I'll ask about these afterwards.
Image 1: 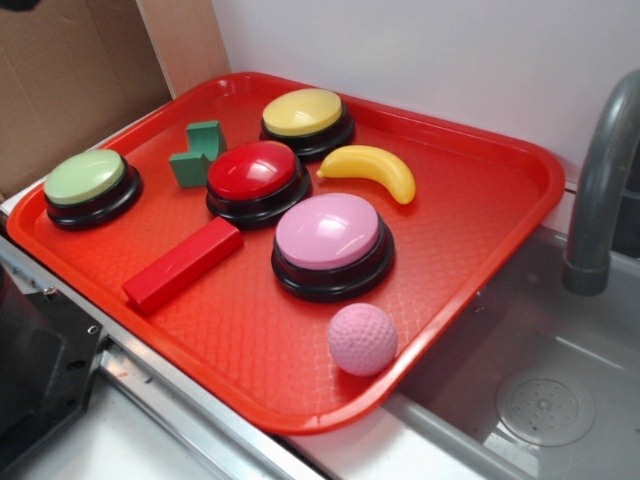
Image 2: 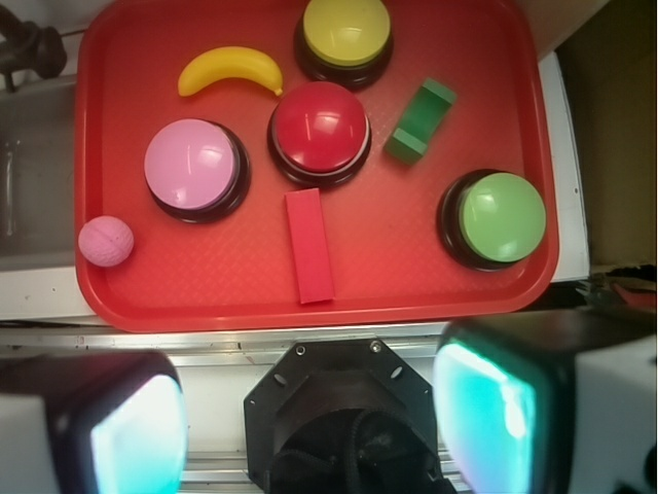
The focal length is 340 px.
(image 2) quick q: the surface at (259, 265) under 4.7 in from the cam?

no

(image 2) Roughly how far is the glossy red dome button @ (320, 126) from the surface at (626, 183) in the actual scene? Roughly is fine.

10 in

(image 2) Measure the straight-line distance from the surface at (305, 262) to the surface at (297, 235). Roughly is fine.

1 in

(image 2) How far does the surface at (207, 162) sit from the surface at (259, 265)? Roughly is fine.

4 in

